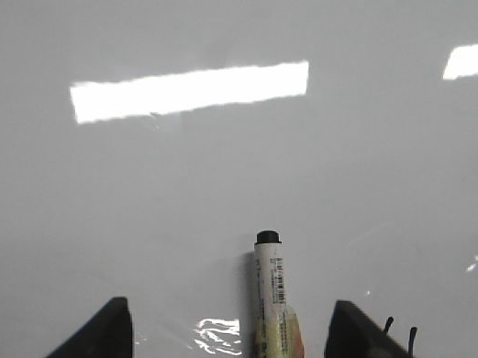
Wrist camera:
Is the gripper to the left of the white marker at (x=280, y=346) in the image? Yes.
How far forward until the jaws are level with the white marker at (x=280, y=346)? 11.0 cm.
Using the camera on my hand, how far up or down is the white marker at (x=280, y=346) from where I point? 9.1 cm down.
